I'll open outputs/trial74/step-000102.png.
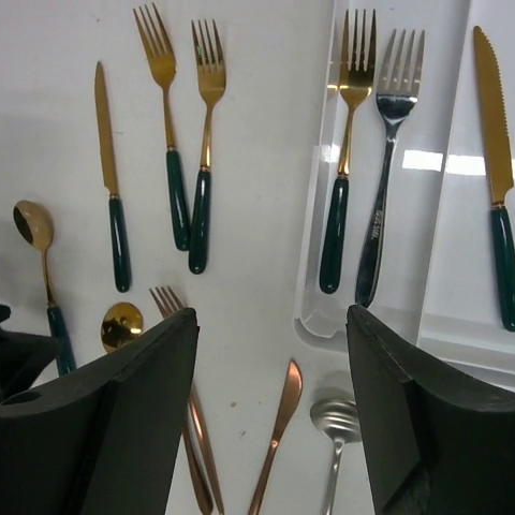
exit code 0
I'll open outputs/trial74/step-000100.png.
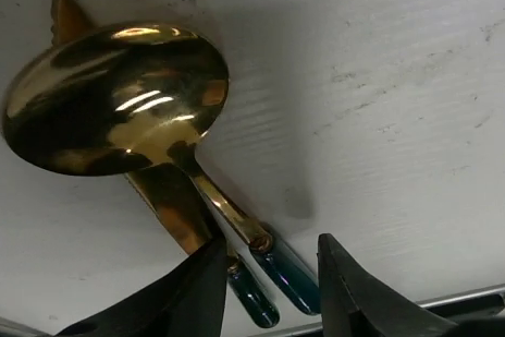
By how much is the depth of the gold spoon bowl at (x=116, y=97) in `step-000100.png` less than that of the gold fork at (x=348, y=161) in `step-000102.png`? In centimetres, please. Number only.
21.9
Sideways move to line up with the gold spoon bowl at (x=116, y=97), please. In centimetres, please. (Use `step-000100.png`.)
left by 2.7
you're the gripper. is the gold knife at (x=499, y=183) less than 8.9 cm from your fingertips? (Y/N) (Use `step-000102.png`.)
N
